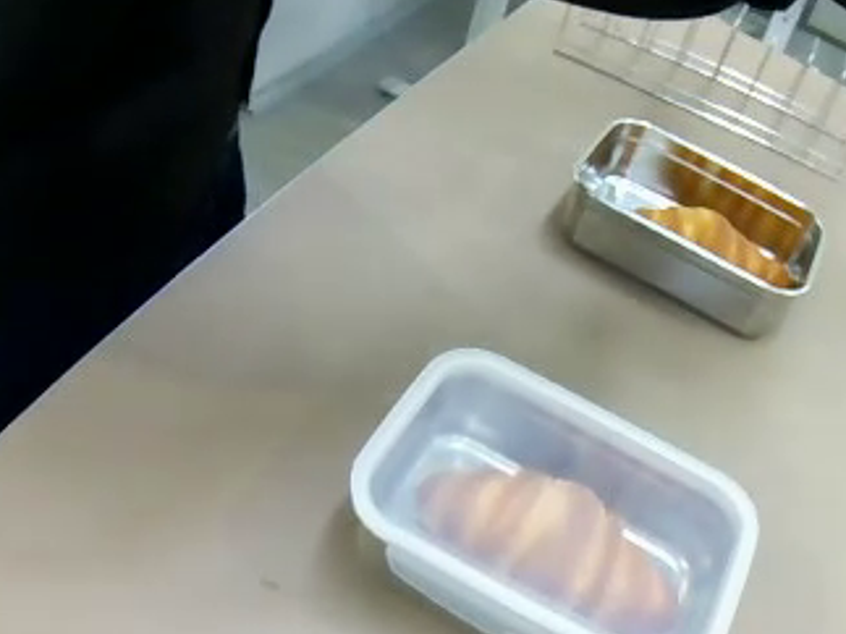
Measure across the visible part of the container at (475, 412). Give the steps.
Physical size ≈ 19.5 cm
Edges: (374, 430), (729, 623)
Apparent size = √((729 - 374)² + (623 - 430)²) = 404 px
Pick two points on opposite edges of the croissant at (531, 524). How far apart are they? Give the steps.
Physical size ≈ 14.0 cm
Edges: (438, 475), (677, 601)
Apparent size = √((677 - 438)² + (601 - 475)²) = 270 px
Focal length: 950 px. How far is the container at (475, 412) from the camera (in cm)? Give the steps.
Depth = focal length · physical size / apparent size = 950 · 19.5 / 404 = 45.9 cm
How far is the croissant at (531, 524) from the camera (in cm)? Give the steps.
Depth = focal length · physical size / apparent size = 950 · 14.0 / 270 = 49.3 cm
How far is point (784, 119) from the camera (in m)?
0.877
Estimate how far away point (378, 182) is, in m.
0.670
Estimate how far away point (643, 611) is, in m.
0.460
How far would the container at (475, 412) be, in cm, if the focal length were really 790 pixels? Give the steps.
Depth = focal length · physical size / apparent size = 790 · 19.5 / 404 = 38.1 cm
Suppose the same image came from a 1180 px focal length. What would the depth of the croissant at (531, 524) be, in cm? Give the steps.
Depth = focal length · physical size / apparent size = 1180 · 14.0 / 270 = 61.2 cm
